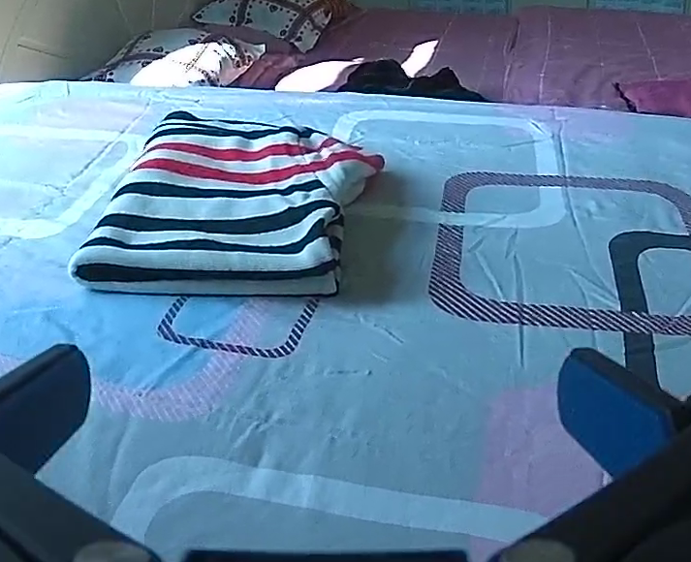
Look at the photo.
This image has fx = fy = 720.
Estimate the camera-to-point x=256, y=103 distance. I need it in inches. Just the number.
36.2
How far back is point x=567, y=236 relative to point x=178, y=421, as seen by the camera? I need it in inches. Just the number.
6.5
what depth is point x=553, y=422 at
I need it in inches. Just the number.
17.2
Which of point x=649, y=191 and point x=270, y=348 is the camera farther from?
point x=649, y=191
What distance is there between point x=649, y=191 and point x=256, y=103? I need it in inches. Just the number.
20.0
